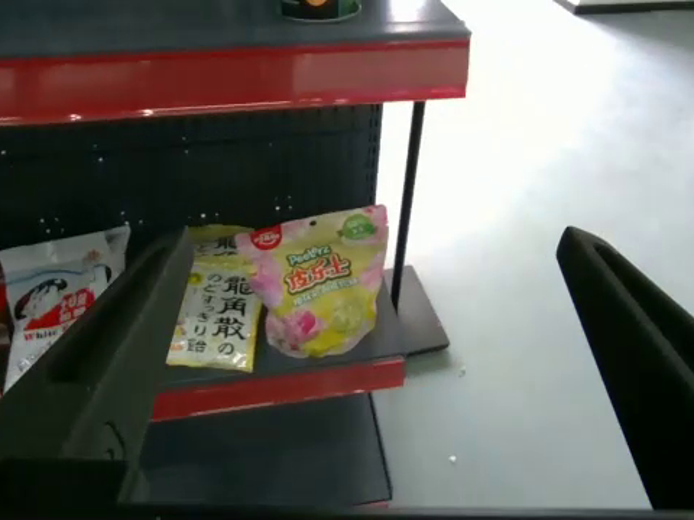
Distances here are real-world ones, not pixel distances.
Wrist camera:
Please estimate how far the spot at pixel column 310, row 155 lies from the spot at pixel column 421, row 370. Answer in a sentence.
Answer:
Between the spot at pixel column 310, row 155 and the spot at pixel column 421, row 370, the distance is 76 cm.
What's the depth to the spot at pixel column 607, row 210? Answer in a sentence.
Answer:
The spot at pixel column 607, row 210 sits 177 cm from the camera.
Tell me the distance from the viewpoint to the spot at pixel column 310, row 155. Answer in a sentence.
Answer:
The distance between the lens and the spot at pixel column 310, row 155 is 74 cm.
How far is the spot at pixel column 607, row 210 to the spot at pixel column 106, row 110? Answer in a sentence.
Answer:
Between the spot at pixel column 607, row 210 and the spot at pixel column 106, row 110, the distance is 184 cm.
How far away does the spot at pixel column 668, row 262 sit from the point where this was shot? Answer in a sentence.
Answer:
From where the picture was taken, the spot at pixel column 668, row 262 is about 161 cm away.
